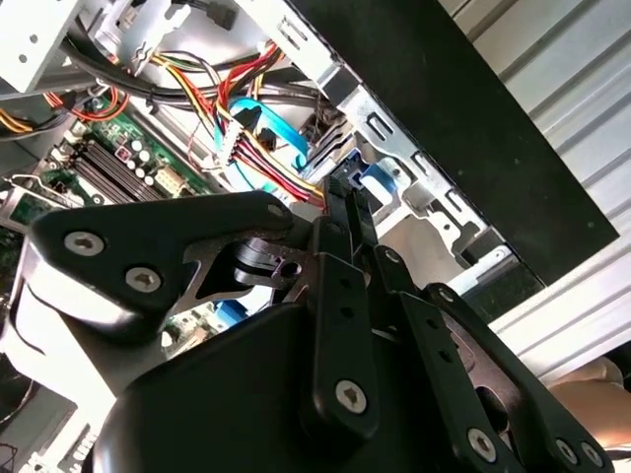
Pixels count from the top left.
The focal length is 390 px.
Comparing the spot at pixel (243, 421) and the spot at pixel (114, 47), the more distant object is the spot at pixel (114, 47).
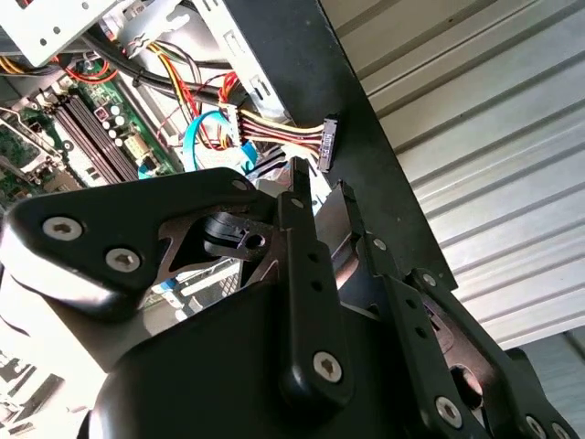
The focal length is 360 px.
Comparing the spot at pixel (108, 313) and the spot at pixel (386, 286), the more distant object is the spot at pixel (386, 286).
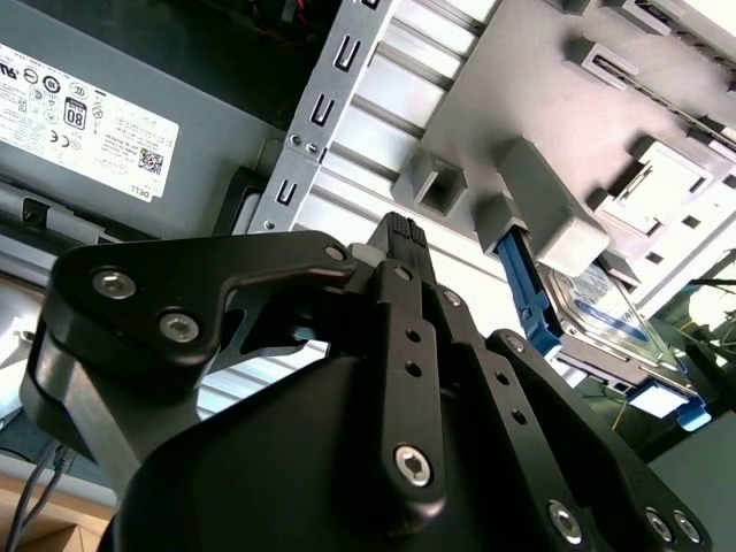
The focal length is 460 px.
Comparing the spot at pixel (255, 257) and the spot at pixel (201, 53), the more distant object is the spot at pixel (201, 53).
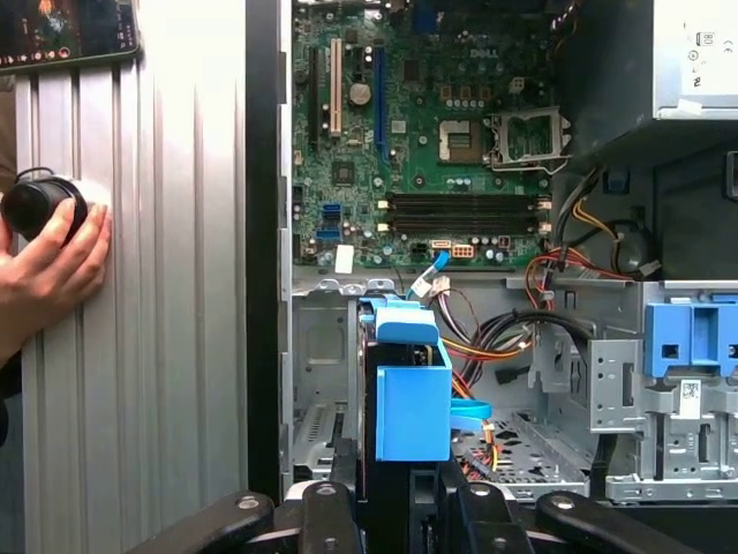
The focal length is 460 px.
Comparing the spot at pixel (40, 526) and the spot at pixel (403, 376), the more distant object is the spot at pixel (40, 526).
